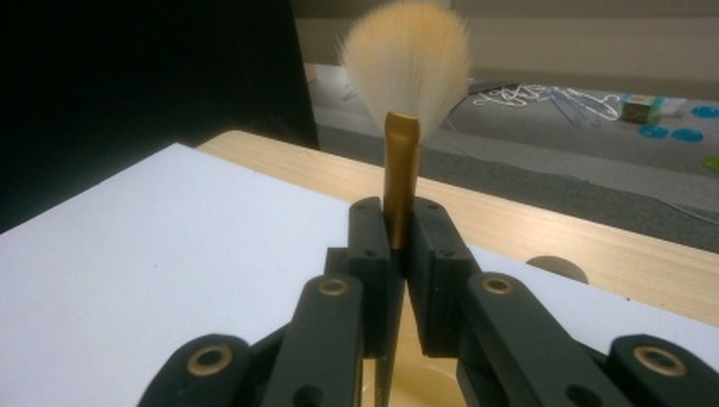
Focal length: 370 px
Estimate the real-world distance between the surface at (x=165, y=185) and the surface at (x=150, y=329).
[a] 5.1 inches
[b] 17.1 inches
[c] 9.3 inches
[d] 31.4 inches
[c]
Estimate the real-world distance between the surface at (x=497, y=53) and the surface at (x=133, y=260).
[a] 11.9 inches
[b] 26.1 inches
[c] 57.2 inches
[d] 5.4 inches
[c]
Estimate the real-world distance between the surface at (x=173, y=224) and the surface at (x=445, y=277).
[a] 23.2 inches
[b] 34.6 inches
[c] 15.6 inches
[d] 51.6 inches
[c]
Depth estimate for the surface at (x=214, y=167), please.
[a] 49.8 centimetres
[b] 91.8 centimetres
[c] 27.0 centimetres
[a]
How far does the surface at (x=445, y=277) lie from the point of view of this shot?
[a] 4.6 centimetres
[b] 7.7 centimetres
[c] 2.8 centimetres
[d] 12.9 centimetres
[b]
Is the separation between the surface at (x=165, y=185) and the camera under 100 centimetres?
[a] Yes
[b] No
[a]
